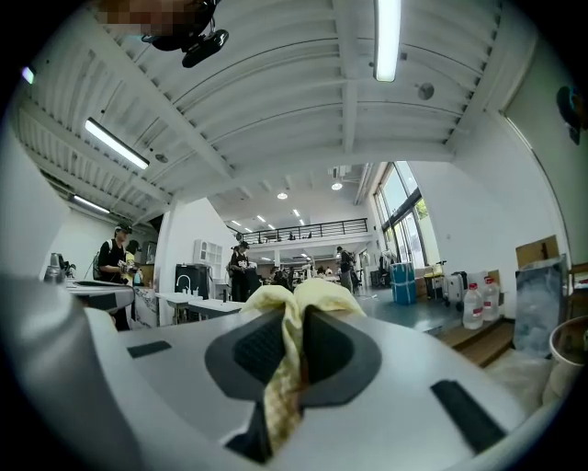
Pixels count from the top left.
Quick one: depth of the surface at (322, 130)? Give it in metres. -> The surface at (322, 130) sits about 1.614 m away.
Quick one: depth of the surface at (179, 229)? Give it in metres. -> The surface at (179, 229) sits about 2.498 m away.
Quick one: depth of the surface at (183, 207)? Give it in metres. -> The surface at (183, 207) sits about 2.618 m away.
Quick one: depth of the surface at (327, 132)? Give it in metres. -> The surface at (327, 132) sits about 1.641 m away.
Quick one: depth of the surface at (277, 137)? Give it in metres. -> The surface at (277, 137) sits about 1.697 m away.
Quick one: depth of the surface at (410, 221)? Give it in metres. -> The surface at (410, 221) sits about 3.820 m away.
